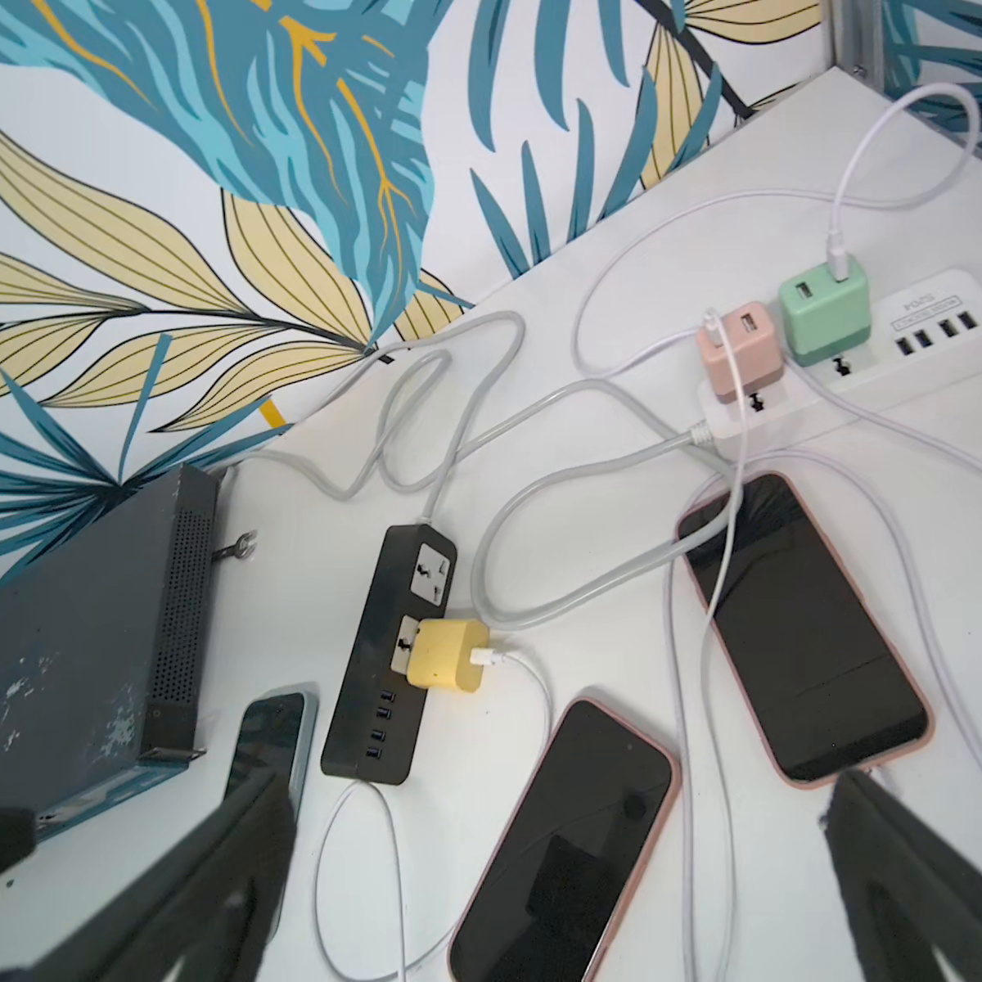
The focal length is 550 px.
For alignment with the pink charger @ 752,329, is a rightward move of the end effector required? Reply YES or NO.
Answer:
YES.
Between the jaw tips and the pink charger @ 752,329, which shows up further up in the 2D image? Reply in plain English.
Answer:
The pink charger @ 752,329 is further up in the 2D image.
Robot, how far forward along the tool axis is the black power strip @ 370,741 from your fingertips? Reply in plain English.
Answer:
Moving straight along its axis, the tool tip reaches the level of the black power strip @ 370,741 after 7 inches.
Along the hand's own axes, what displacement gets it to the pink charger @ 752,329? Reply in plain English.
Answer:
Measured from the fingertips in the end effector's frame, the pink charger @ 752,329 lies 4 inches right, 1 inch up and 10 inches forward.
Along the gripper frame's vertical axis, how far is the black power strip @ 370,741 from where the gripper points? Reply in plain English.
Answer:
The gripper's vertical error to the black power strip @ 370,741, expressed in its own frame, is 8 inches down.
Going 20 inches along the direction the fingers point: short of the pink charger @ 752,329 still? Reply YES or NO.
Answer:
NO.
